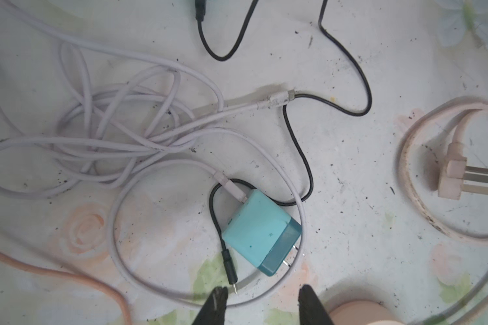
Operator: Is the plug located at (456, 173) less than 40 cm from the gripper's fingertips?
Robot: yes
